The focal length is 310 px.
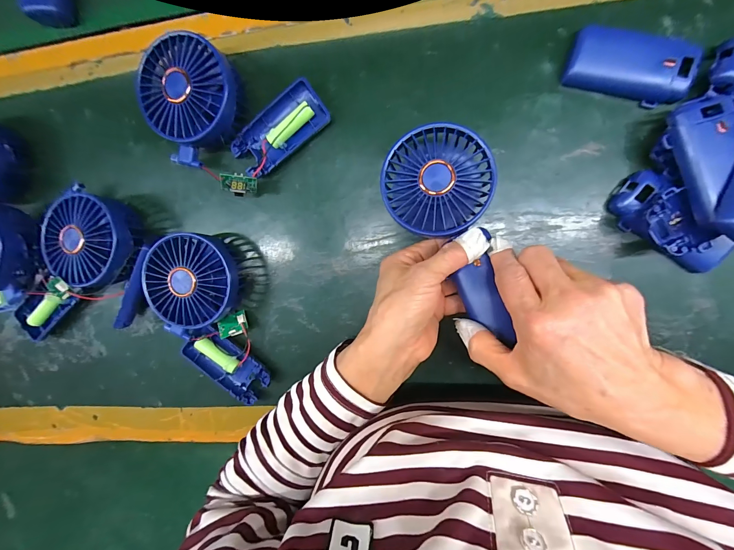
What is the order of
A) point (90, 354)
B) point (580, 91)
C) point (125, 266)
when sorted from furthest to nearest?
point (90, 354)
point (125, 266)
point (580, 91)

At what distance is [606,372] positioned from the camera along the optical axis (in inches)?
6.61

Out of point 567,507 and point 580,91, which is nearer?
point 567,507

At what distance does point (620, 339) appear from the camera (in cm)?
16.9

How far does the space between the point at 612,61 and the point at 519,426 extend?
0.283m

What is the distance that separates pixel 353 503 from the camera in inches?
7.19

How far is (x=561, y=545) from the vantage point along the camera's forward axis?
0.155 meters

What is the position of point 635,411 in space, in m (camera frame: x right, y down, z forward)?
(0.143, 0.073, 0.166)

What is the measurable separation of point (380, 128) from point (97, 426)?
455 mm

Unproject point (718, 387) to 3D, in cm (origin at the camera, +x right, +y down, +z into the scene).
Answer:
(19.3, 6.2, 17.1)

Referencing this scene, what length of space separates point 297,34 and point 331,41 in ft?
0.108

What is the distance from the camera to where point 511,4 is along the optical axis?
0.258m

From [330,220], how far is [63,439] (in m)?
0.417

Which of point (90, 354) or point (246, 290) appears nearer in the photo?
point (246, 290)

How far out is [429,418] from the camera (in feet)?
0.694

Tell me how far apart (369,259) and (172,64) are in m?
0.234

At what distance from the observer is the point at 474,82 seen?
0.907ft

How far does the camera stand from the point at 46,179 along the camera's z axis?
1.133ft

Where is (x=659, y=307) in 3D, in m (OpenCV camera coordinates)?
(0.252, 0.028, 0.268)

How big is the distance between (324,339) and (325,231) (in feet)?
0.352

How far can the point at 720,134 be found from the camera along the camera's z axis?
0.219 meters

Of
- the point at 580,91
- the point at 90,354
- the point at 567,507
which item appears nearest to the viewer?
the point at 567,507
